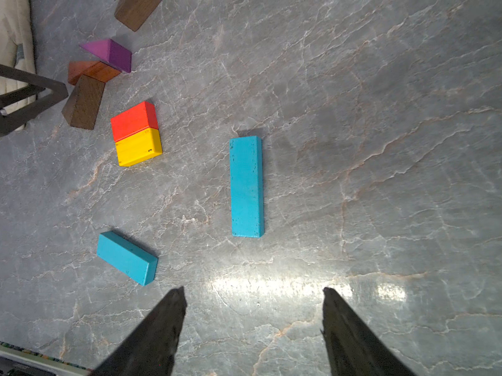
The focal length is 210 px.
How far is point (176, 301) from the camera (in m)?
0.088
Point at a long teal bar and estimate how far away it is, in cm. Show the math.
Pixel: (247, 185)
Edge pixels: (230, 187), (263, 186)
Apparent size = sqrt((263 - 230)^2 + (187 - 186)^2) = 33 px
Real size ≈ 3.2 cm
Distance = focal length * real size / apparent size = 210 * 3.2 / 33 = 20.4 cm
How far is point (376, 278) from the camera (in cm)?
17.9
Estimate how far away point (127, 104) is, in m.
0.274
